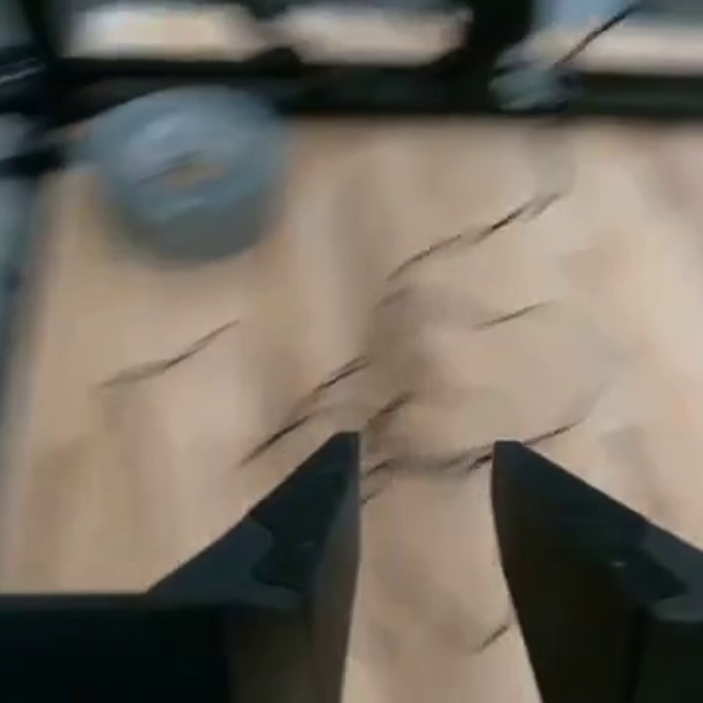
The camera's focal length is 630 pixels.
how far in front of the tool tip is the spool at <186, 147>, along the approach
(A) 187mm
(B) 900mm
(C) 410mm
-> (C) 410mm
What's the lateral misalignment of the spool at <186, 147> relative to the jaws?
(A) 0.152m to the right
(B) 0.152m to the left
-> (B) 0.152m to the left
